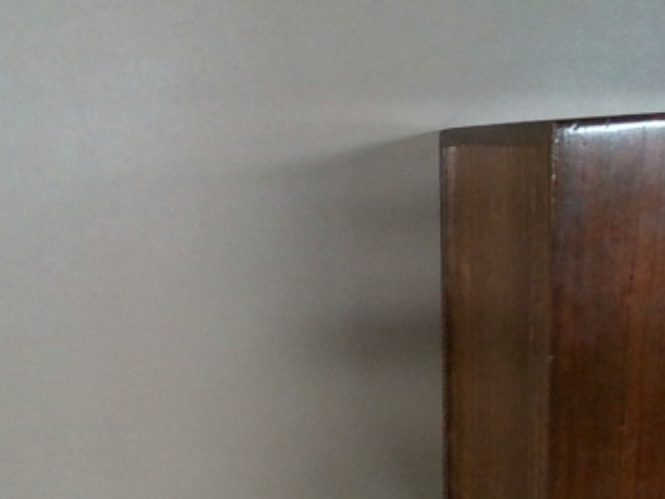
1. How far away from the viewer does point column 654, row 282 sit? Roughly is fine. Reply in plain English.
It's 366 millimeters away.
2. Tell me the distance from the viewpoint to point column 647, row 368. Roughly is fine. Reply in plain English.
372 millimeters or so.
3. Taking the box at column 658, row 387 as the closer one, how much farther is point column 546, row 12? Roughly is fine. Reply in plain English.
By about 182 millimeters.
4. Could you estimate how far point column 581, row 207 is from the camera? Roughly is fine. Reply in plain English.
Depth: 358 millimeters.
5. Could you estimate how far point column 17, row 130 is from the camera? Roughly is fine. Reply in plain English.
It's roughly 528 millimeters from the lens.
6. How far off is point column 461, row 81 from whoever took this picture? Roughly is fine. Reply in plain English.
Somewhere near 556 millimeters.
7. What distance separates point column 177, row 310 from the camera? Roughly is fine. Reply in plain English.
Looks like 558 millimeters.
